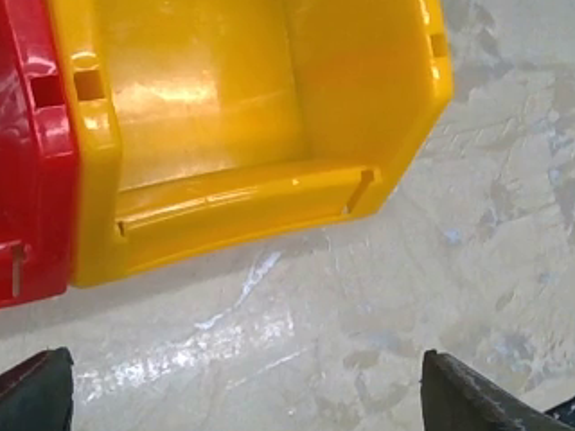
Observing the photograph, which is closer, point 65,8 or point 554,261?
point 65,8

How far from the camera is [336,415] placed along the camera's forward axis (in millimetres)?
303

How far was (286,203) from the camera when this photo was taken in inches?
9.44

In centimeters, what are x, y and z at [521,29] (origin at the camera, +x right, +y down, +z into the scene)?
(11.6, -9.2, 35.0)

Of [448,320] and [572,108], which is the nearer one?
[448,320]

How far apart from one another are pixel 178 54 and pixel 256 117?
3.8 cm

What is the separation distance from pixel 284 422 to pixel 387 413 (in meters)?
0.054

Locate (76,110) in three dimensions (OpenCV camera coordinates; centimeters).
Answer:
(-5.0, -2.5, 16.7)

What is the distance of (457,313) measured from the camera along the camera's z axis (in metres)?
0.335

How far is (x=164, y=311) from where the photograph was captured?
26.3cm

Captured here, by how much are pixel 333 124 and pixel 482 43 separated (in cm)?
11.3

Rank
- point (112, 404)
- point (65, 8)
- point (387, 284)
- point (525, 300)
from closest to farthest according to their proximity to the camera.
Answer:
point (65, 8)
point (112, 404)
point (387, 284)
point (525, 300)

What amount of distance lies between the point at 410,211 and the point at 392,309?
0.149 ft

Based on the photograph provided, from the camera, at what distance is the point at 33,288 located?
0.666 ft

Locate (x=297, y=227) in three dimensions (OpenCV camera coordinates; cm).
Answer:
(0.3, 0.4, 25.3)

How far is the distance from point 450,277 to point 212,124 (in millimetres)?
139

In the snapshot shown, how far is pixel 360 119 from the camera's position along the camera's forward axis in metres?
0.253

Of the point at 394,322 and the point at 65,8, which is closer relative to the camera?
the point at 65,8

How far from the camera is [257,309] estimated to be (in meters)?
0.282

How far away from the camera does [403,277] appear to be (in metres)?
0.318

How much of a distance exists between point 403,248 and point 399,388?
0.065 metres

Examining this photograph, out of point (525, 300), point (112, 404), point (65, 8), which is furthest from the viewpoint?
point (525, 300)

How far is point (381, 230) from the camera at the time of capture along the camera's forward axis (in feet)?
1.021
